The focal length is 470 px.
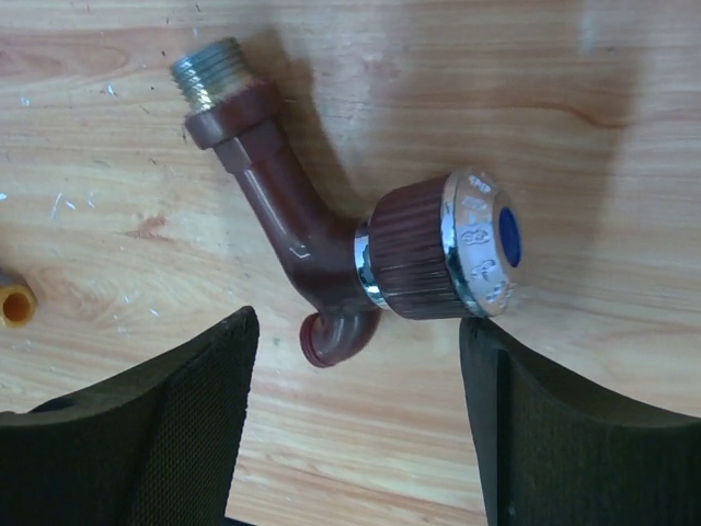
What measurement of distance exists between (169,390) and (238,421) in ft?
0.154

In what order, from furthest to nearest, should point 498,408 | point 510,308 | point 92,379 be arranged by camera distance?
point 92,379
point 510,308
point 498,408

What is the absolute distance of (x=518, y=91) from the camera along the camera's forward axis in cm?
11.8

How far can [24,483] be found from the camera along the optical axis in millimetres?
57

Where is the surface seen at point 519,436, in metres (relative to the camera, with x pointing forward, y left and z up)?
(0.088, -0.032, -0.033)

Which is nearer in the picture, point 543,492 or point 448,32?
point 543,492

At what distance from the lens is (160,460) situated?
0.278 feet

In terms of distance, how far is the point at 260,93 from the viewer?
0.397ft

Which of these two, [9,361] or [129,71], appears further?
[9,361]

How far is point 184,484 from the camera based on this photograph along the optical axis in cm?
9.5

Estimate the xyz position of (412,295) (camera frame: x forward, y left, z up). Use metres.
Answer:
(0.117, -0.016, -0.008)

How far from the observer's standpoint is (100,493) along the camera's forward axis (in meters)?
0.067

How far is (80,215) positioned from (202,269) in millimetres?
55

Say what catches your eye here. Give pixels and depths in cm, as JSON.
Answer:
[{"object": "dark reddish-brown metal faucet", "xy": [302, 236], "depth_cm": 13.4}]

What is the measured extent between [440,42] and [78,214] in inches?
6.21

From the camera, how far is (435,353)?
172 mm

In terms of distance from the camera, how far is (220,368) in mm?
115

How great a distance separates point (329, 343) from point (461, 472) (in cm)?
10.0
